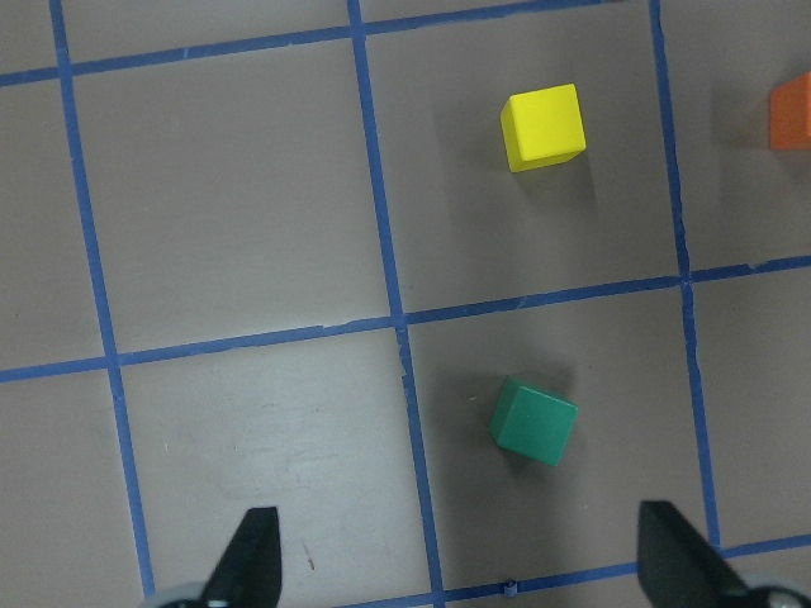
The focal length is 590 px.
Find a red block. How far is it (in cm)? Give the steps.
Location: (790, 104)
Opposite edges: (790, 81), (790, 148)
Span in pixels = 148 − 81 = 67 px
Real span ≈ 5.2 cm
Depth = focal length × real span / span in pixels = 590 × 5.2 / 67 = 45.8 cm
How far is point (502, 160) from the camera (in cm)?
48.5
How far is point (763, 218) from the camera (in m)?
0.491
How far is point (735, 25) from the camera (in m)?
0.484
